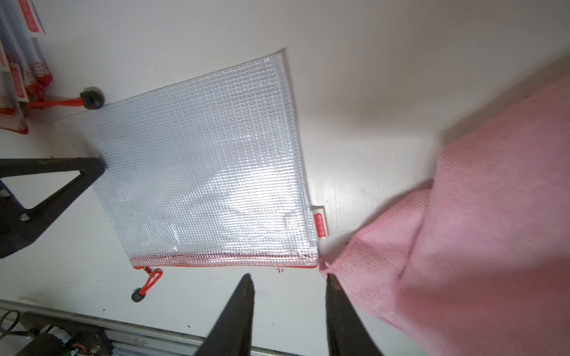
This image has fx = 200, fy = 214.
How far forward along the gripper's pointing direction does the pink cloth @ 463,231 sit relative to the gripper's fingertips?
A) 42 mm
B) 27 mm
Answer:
A
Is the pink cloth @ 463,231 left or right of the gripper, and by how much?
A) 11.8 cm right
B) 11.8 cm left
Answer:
A
